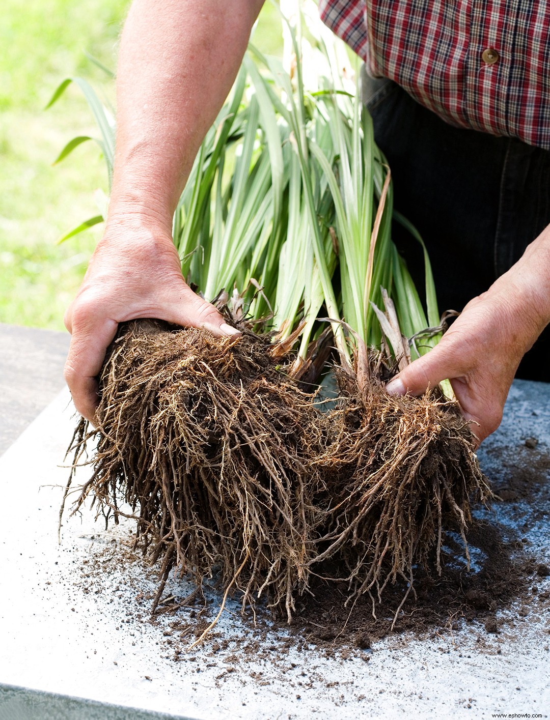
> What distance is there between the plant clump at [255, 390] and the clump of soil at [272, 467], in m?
Roughly 0.065 m.
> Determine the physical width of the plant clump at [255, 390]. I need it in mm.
About 267 mm, judging by the image.
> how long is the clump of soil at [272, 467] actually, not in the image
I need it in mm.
Approximately 302 mm.
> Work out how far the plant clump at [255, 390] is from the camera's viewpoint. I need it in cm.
That's 86.0 cm.
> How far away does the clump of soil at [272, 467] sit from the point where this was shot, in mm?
Its depth is about 830 mm.
